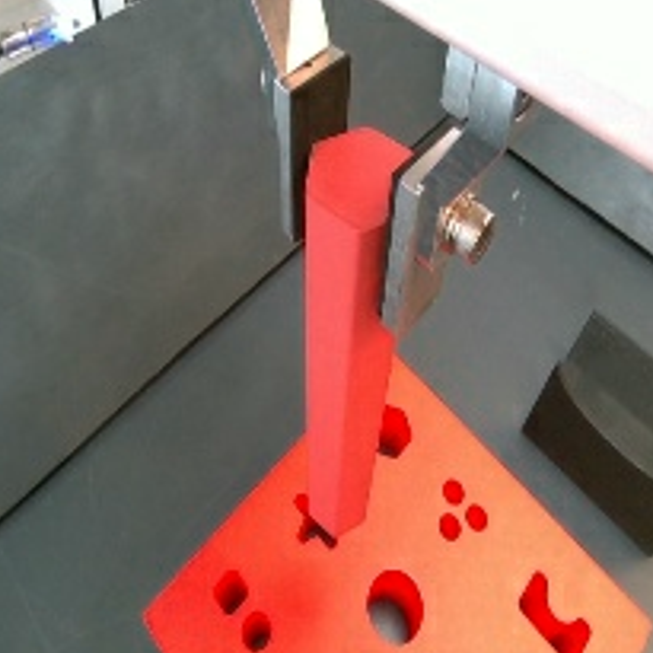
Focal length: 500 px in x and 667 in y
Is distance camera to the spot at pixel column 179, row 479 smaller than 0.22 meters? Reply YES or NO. NO
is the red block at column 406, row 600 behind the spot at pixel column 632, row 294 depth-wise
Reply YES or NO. NO
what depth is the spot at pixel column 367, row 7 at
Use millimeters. approximately 559 millimeters
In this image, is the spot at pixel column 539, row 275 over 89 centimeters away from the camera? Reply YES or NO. NO
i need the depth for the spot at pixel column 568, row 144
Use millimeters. approximately 566 millimeters
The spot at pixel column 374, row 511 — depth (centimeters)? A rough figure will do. approximately 34 centimeters
